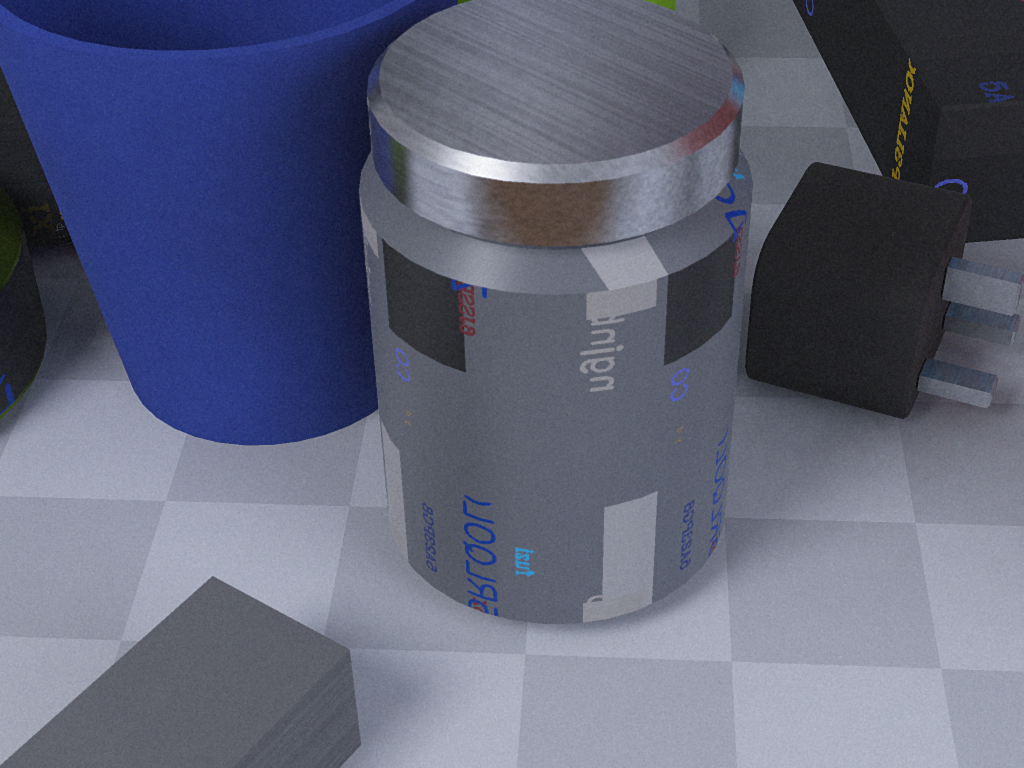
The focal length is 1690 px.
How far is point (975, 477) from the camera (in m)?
0.34
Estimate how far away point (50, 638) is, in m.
0.31
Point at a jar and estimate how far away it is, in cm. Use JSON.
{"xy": [556, 299], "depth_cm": 25.4}
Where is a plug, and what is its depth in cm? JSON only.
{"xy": [874, 294], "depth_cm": 32.9}
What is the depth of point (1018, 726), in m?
0.29
